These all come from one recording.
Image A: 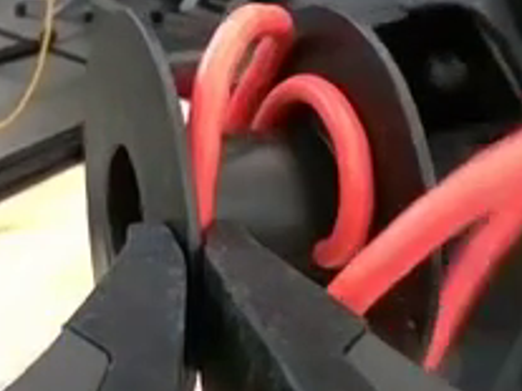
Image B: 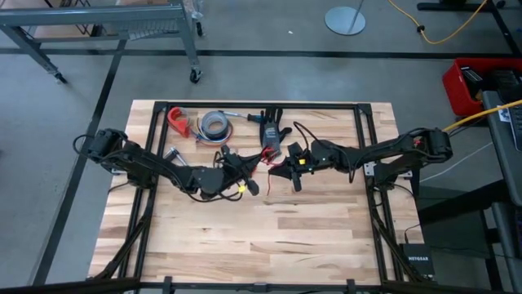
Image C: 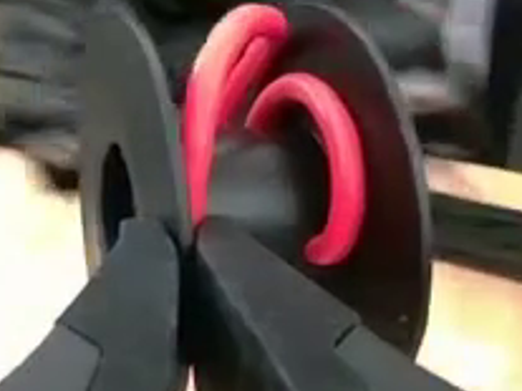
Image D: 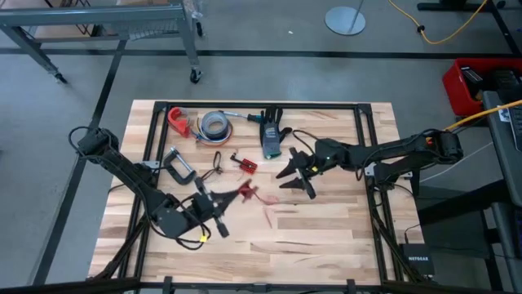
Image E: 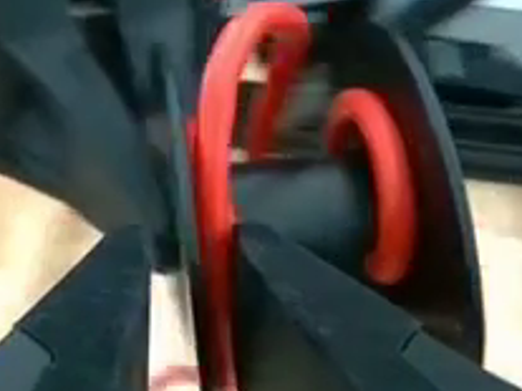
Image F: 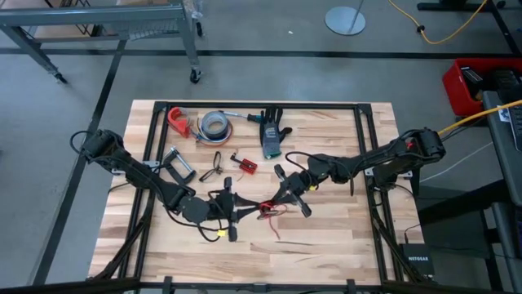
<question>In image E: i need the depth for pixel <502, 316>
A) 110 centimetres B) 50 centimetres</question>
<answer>B)</answer>
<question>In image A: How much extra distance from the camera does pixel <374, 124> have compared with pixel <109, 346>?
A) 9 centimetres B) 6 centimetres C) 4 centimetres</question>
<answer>B)</answer>
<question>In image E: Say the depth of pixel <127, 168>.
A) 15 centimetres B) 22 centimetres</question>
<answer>A)</answer>
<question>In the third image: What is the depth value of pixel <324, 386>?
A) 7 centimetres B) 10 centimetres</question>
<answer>A)</answer>
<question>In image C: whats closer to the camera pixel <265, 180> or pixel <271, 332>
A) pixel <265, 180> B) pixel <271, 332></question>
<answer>B)</answer>
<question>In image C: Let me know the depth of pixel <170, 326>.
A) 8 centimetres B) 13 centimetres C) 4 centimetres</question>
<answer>A)</answer>
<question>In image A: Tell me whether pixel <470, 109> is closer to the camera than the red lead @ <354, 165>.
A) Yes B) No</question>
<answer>B)</answer>
